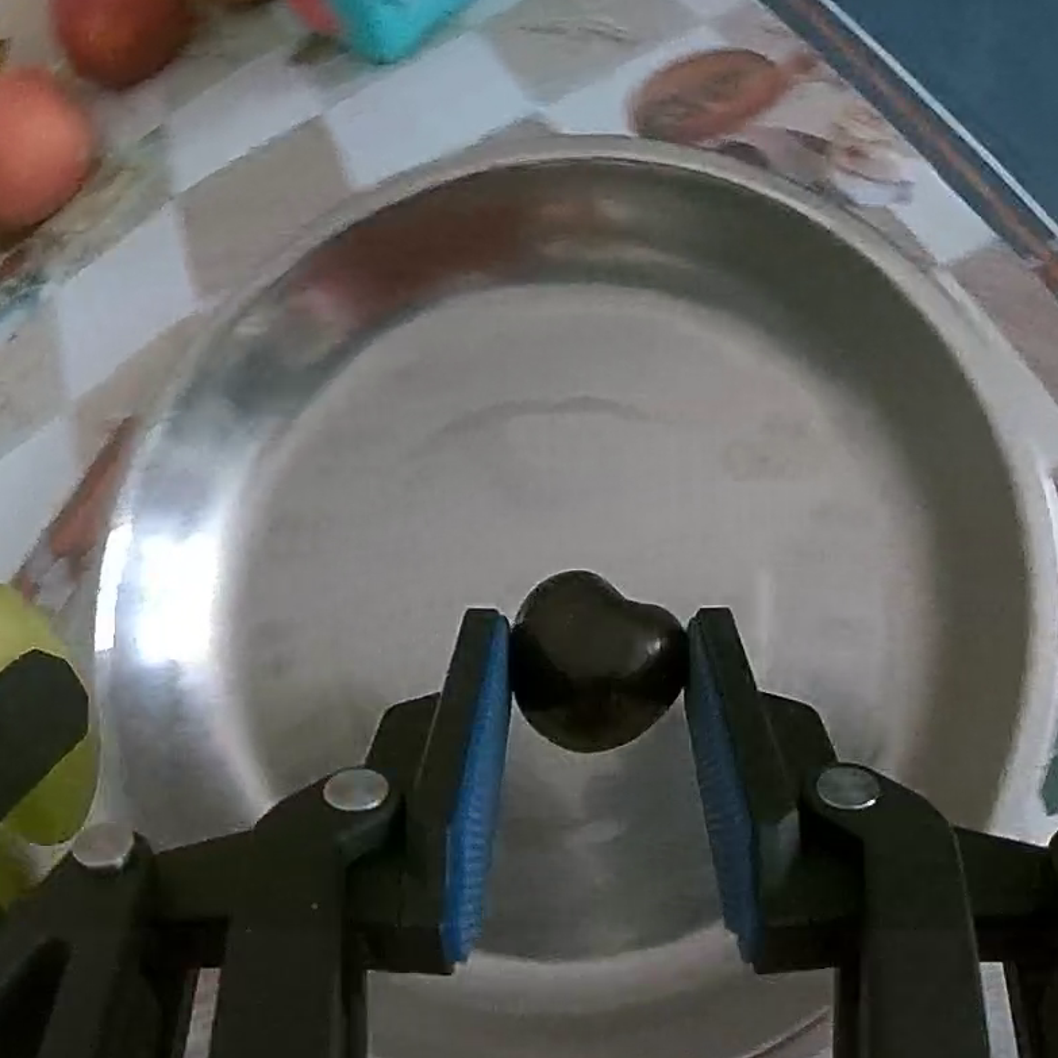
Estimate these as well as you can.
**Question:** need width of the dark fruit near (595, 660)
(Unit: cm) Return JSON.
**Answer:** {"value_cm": 2.5}

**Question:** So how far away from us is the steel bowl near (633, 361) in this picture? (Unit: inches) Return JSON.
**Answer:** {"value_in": 8.6}

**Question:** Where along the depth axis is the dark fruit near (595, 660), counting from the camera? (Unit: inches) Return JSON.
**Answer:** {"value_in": 4.5}

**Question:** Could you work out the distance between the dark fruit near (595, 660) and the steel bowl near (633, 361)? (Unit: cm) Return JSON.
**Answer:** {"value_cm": 11.6}

